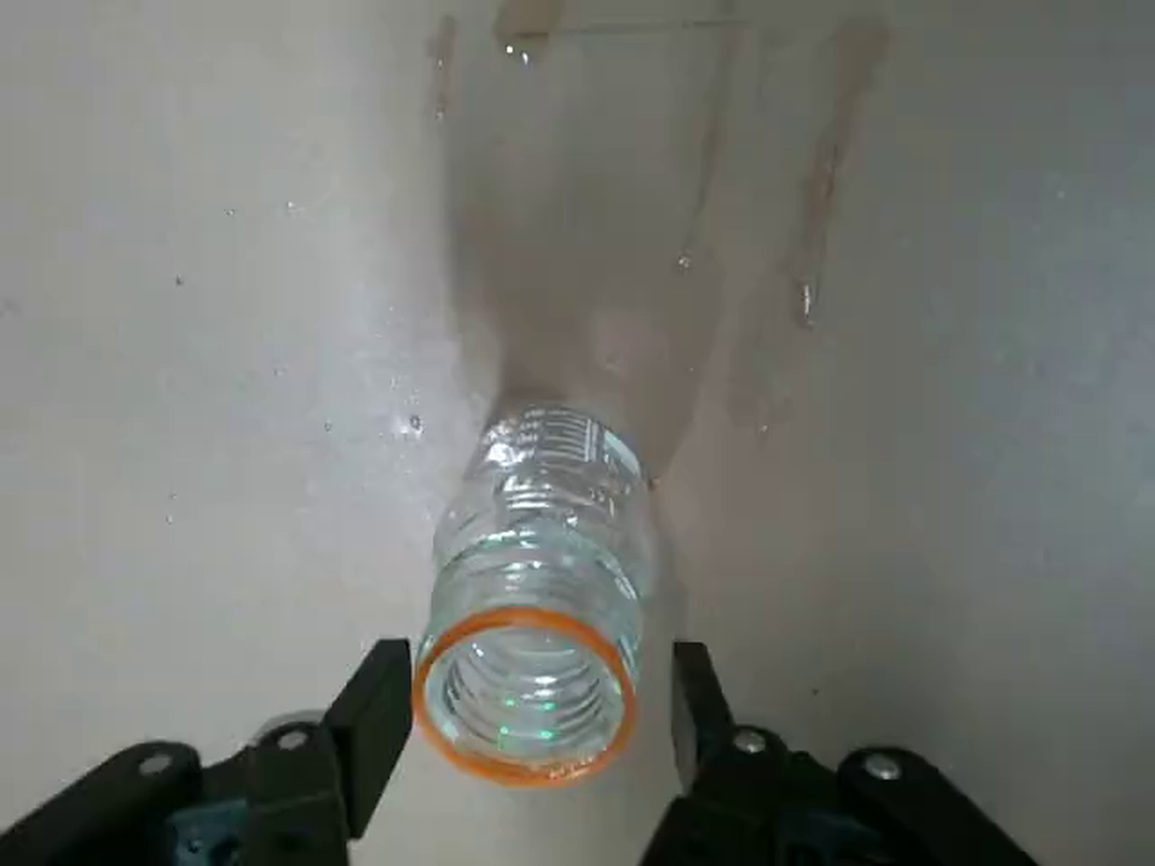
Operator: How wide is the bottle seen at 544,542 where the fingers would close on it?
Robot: Approx. 4.5 cm.
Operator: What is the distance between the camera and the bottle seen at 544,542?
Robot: Approx. 14.9 cm.
